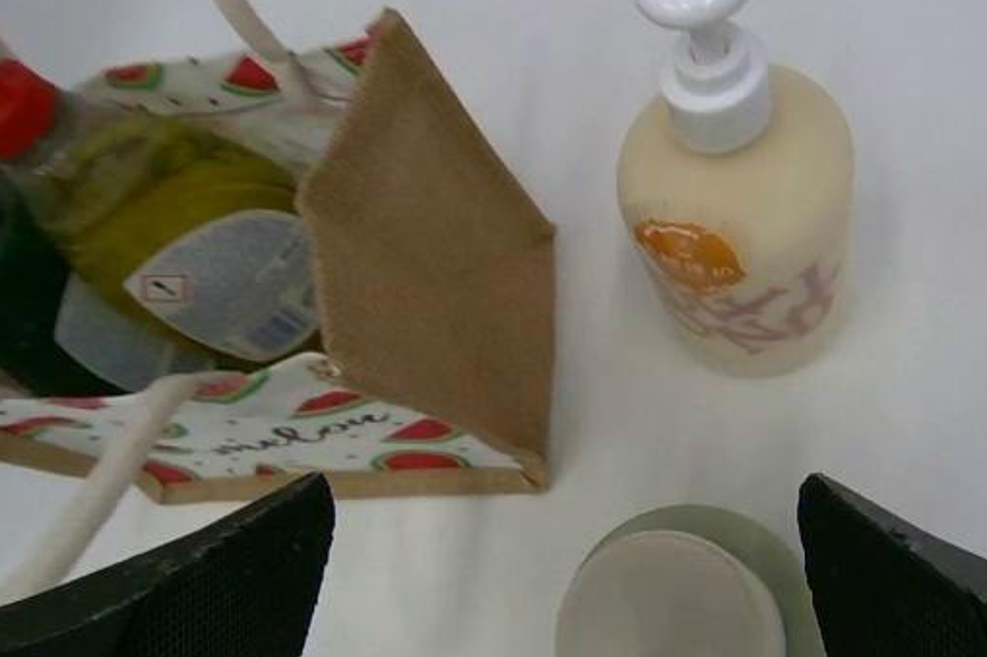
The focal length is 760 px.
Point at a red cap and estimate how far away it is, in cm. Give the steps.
Location: (6, 99)
Edges: (8, 61), (8, 157)
Apparent span = 157 - 61 = 96 px
Physical span ~ 2.9 cm
Depth = focal length * physical span / apparent span = 760 * 2.9 / 96 = 23.0 cm
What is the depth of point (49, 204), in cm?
25.6
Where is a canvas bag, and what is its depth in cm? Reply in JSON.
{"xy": [433, 384], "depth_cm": 26.3}
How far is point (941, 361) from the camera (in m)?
0.311
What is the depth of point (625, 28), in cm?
41.9
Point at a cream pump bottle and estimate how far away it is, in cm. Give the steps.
Location: (733, 173)
Edges: (624, 139), (852, 154)
Apparent span = sqrt((852 - 624)**2 + (154 - 139)**2) = 228 px
Physical span ~ 7.1 cm
Depth = focal length * physical span / apparent span = 760 * 7.1 / 228 = 23.7 cm
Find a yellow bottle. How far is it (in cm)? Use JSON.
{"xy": [169, 216], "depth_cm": 27.6}
